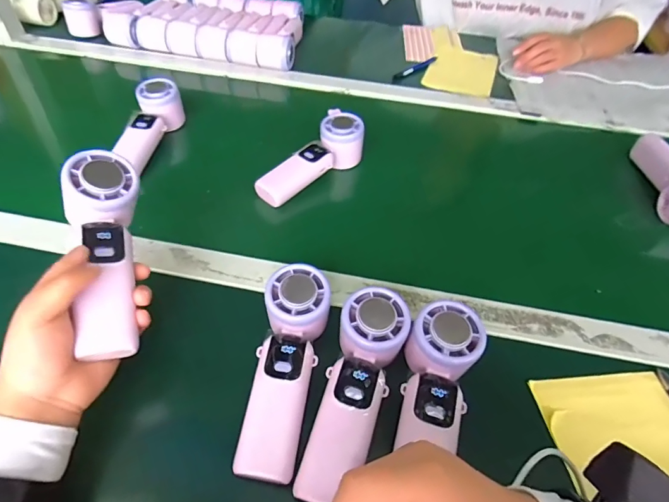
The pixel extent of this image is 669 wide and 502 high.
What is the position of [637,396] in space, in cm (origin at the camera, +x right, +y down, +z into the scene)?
(25.7, 12.4, 36.1)

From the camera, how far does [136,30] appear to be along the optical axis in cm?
72.7

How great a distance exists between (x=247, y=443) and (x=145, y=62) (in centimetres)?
74.7

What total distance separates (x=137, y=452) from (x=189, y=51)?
0.664 m

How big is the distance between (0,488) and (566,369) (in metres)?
0.431

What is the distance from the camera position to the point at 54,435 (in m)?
0.258

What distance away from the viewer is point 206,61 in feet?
2.420

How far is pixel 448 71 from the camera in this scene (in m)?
0.800

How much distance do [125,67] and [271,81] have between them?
0.997ft

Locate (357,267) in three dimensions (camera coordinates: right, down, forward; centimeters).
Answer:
(4.4, 3.3, 83.3)

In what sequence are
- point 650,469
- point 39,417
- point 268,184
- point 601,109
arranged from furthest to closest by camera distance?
point 601,109
point 268,184
point 39,417
point 650,469

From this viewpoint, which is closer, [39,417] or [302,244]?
[39,417]

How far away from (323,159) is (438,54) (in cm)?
48.1

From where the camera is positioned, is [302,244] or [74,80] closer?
[302,244]

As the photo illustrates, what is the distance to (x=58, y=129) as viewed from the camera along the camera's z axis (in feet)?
2.939

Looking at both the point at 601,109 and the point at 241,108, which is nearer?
the point at 601,109

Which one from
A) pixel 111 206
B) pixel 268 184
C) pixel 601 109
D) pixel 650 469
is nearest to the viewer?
pixel 650 469

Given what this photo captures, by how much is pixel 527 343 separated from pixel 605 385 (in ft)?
0.220

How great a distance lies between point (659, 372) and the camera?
1.235ft

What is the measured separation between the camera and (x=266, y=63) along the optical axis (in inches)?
28.58

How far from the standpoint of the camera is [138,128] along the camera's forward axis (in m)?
0.533

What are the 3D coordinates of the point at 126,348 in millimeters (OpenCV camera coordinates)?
(-151, 71, 289)

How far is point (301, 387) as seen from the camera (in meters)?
0.319
